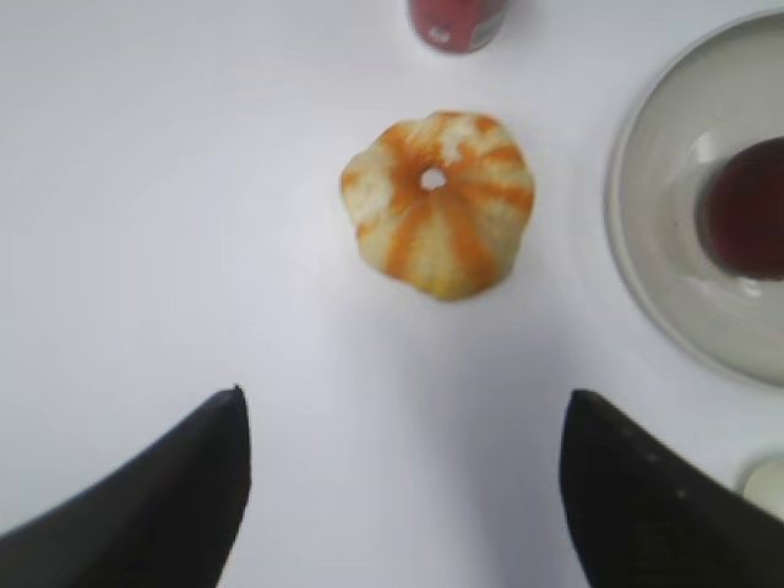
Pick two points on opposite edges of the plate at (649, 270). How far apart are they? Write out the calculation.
Physical span ≈ 16.2 cm
Opposite edges: (694, 44), (694, 355)
Span in the image = 355 − 44 = 311 px
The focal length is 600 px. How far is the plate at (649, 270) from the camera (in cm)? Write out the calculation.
Depth = focal length × physical span / span in the image = 600 × 16.2 / 311 = 31.3 cm
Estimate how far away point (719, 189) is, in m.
0.310
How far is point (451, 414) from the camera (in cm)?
33.9
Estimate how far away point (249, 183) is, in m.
0.345
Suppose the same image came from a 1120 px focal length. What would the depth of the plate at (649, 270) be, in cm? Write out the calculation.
Depth = focal length × physical span / span in the image = 1120 × 16.2 / 311 = 58.3 cm
